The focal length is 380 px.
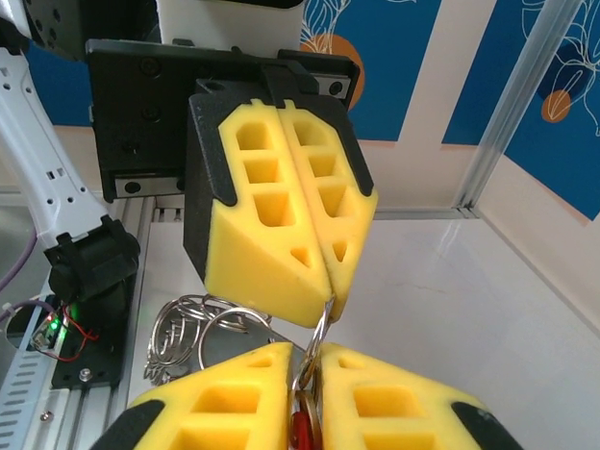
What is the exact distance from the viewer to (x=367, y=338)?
53.5 centimetres

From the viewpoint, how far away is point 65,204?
387 mm

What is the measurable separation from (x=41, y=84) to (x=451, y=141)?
0.78 m

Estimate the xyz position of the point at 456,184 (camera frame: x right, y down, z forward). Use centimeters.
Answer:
(38.1, -10.0, 91.9)

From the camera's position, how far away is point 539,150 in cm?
75.0

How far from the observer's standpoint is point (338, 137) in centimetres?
11.8

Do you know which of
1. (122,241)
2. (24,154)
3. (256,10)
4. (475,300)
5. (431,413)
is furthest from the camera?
(475,300)

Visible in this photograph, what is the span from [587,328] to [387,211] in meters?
0.42

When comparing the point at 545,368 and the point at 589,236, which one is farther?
the point at 589,236

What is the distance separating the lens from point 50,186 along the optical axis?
379 millimetres

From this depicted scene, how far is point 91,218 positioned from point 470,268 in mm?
622

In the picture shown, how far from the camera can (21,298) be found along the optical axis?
0.50 metres

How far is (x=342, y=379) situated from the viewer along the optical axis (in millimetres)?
72

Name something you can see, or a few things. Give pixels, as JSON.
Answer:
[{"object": "keys", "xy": [301, 432]}]

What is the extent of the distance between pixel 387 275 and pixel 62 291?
1.561 ft

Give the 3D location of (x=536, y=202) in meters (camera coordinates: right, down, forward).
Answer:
(0.481, -0.046, 0.763)

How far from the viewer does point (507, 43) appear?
0.72 meters

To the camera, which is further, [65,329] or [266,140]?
[65,329]
